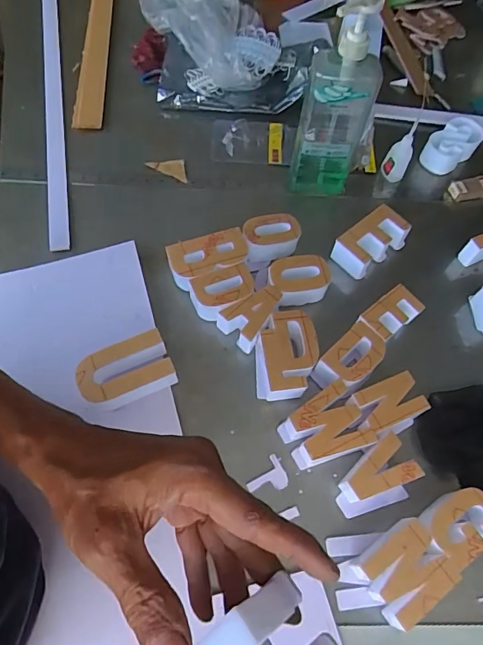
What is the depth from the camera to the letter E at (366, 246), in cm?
67.3
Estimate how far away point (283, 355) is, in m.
0.56
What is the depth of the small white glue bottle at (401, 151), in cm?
73.0
